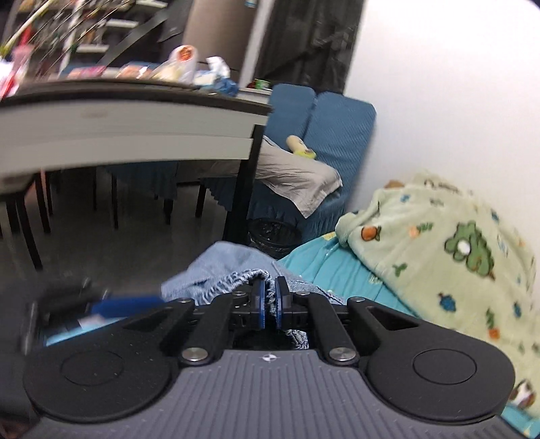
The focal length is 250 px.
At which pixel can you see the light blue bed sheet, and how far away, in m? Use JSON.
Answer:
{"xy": [337, 270], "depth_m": 0.630}

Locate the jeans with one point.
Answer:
[249, 275]

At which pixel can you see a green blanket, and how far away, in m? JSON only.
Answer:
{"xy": [449, 243], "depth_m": 0.561}

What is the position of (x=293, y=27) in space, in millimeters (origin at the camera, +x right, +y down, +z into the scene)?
(168, -1393, 1429)

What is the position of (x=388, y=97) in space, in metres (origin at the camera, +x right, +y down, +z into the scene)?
(0.590, -0.611, 1.050)

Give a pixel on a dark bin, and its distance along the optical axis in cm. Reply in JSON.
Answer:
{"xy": [275, 232], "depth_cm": 109.1}

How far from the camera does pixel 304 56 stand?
4.677 ft

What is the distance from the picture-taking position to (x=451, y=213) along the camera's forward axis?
625mm

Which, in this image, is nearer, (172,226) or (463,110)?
(463,110)

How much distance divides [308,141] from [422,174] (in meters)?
0.617

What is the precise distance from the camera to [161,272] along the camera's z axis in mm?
1020

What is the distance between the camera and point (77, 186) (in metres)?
1.497

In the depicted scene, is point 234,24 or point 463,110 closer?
point 463,110

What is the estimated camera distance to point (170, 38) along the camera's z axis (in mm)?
1422

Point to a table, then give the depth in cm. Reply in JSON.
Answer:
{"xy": [134, 128], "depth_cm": 51.8}

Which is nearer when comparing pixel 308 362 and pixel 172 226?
pixel 308 362

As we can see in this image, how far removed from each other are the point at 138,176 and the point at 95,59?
1.167m

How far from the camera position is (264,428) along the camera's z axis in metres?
0.036

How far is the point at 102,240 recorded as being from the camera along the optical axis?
108.0 cm

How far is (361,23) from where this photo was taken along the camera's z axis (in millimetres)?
1024

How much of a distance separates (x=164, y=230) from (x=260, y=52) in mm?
1517

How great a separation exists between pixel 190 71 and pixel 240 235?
0.626m
